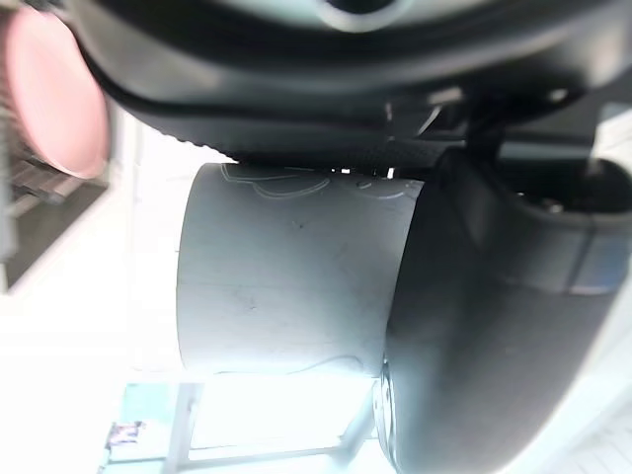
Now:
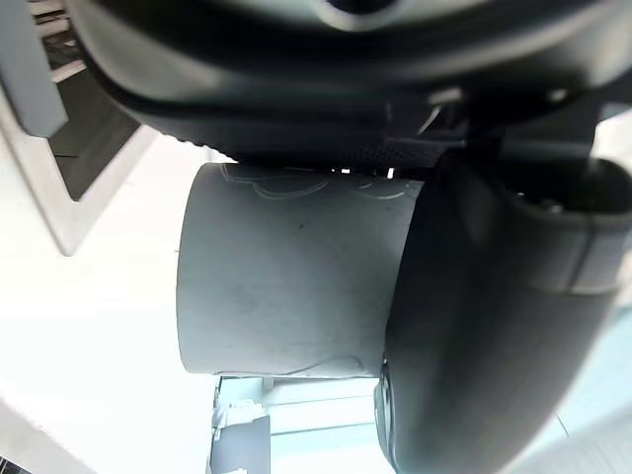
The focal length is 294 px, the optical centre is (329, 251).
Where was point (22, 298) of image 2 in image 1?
out of view
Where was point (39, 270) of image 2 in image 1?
out of view
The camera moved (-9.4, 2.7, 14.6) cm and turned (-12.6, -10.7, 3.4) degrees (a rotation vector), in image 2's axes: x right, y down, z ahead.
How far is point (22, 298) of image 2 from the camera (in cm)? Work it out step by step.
Match in image 1: out of view, so can't triangulate
Depth ≈ 16.3 cm
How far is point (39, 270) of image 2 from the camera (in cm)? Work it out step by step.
Match in image 1: out of view, so can't triangulate
Depth ≈ 17.7 cm
